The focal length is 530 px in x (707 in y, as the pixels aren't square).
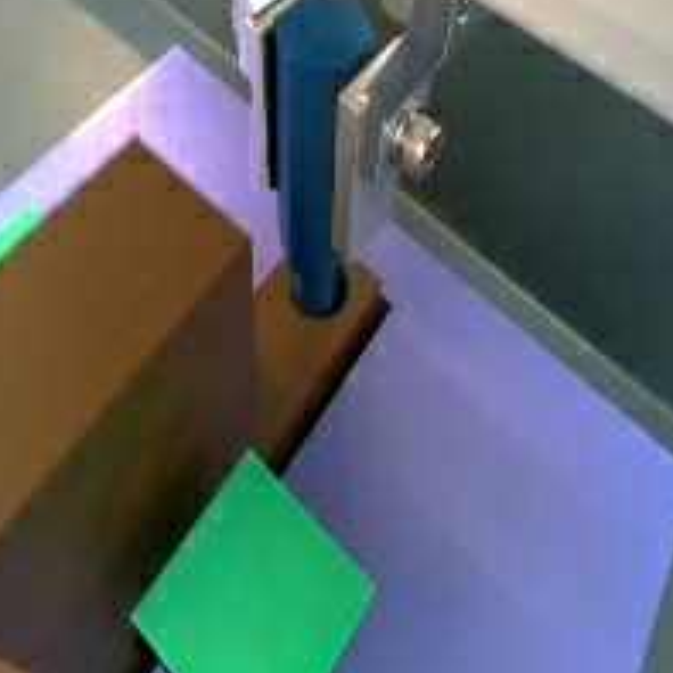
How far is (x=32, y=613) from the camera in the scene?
0.08m

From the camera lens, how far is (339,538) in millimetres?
151

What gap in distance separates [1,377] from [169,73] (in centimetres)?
17.3

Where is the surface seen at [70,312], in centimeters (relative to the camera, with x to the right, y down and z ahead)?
(-4.0, -0.3, 7.7)

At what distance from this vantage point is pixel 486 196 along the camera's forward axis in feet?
0.84

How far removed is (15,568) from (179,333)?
0.106ft

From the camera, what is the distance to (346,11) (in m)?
0.12

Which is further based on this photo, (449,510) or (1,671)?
(449,510)

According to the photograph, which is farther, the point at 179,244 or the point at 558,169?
the point at 558,169

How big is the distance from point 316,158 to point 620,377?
186 mm

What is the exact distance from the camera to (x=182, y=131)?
20.5cm

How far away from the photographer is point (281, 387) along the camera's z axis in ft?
0.51

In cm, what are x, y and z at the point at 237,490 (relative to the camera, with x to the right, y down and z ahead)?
(-1.8, 2.1, 9.7)

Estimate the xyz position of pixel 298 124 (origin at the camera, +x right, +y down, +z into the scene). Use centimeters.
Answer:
(-0.9, -3.6, 11.9)

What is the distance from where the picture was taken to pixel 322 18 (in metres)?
0.12

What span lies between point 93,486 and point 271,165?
83 mm

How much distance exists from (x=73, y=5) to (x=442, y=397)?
0.29 meters

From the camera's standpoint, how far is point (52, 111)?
0.27 m

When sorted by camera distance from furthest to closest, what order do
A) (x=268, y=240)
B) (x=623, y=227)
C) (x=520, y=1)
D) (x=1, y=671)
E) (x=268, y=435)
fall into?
(x=623, y=227), (x=268, y=240), (x=268, y=435), (x=1, y=671), (x=520, y=1)

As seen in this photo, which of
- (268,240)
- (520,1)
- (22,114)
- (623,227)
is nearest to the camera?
(520,1)

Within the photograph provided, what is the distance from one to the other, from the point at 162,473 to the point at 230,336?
0.02m

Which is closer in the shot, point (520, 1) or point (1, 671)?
point (520, 1)

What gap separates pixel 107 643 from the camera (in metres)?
0.11
